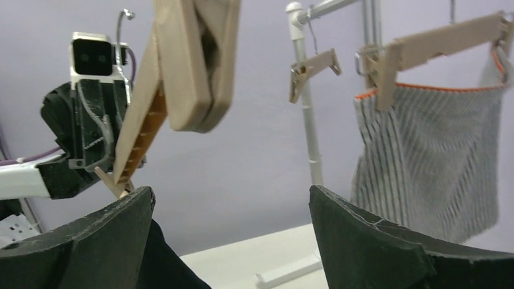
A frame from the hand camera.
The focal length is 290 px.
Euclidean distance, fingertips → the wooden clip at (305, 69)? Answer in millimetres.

401

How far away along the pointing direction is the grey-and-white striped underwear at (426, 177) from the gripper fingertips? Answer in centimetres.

9.6

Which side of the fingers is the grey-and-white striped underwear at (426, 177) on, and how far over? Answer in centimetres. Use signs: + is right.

21.0

